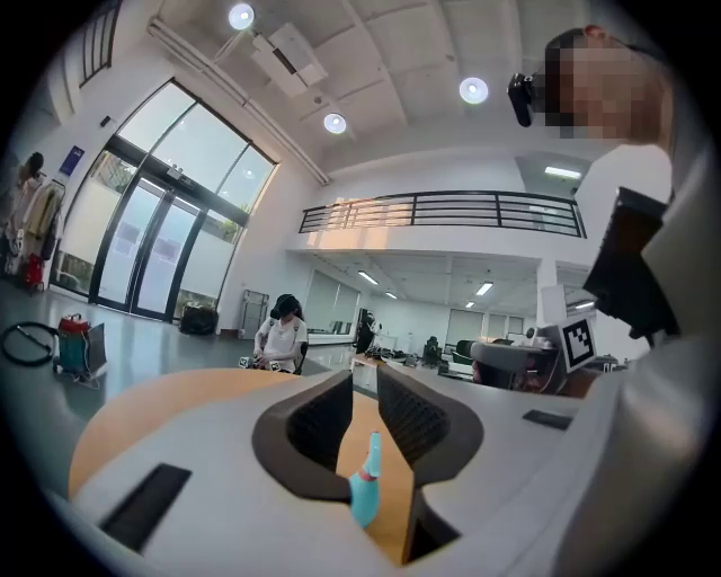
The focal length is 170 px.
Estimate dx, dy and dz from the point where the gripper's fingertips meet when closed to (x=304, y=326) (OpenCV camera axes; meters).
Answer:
(-0.497, 0.304, 1.325)

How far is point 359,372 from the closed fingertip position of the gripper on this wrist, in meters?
4.171

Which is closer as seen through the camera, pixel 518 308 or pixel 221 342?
pixel 221 342

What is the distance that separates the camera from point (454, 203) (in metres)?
2.544

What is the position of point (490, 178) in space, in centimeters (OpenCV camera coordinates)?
(236.5, -195.0, 234.6)

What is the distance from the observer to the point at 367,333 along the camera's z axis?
13.418 feet

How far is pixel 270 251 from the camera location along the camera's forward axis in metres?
3.645

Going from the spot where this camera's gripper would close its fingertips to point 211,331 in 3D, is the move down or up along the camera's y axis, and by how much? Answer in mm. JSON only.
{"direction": "down", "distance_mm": 810}

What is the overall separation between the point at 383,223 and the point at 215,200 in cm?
336.0

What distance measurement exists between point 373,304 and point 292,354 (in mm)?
5290

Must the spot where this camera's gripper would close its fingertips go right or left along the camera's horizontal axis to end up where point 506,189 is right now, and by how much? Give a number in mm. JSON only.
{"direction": "right", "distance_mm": 2526}

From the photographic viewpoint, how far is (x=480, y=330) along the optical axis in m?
5.154

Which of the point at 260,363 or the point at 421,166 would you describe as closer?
the point at 260,363

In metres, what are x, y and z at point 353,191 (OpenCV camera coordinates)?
(-0.173, -2.256, 3.747)

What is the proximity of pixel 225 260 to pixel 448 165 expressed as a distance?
4.956 m

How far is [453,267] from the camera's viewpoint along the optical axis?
3209 mm

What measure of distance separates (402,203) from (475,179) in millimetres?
1466

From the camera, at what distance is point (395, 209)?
10.039 ft

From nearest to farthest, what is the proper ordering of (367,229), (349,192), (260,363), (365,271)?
(260,363) < (367,229) < (349,192) < (365,271)

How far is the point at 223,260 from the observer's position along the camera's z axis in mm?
2956

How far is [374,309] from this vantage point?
6440mm

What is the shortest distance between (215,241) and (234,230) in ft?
1.571

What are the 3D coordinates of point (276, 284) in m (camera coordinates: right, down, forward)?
(-2.033, -0.027, 3.887)

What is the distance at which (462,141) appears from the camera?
2536mm

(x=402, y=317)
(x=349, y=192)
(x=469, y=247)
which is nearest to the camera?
(x=469, y=247)

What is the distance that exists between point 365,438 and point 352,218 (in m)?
3.714

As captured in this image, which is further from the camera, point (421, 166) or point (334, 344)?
point (334, 344)
